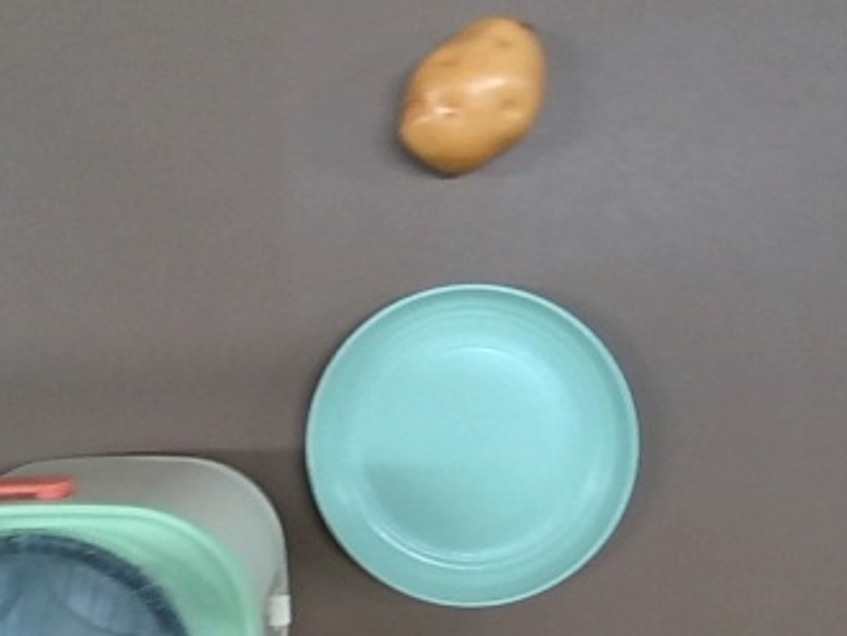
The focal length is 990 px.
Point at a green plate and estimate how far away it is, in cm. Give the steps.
Position in the image: (473, 419)
Endpoints: (356, 330), (587, 561)
Size in the image = √((587 − 356)² + (561 − 330)²) = 327 px
Physical size ≈ 20.0 cm
Depth = focal length × physical size / size in the image = 990 × 20.0 / 327 = 60.6 cm
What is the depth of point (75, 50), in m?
0.57
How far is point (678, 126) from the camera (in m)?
0.60
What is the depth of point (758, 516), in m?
0.65
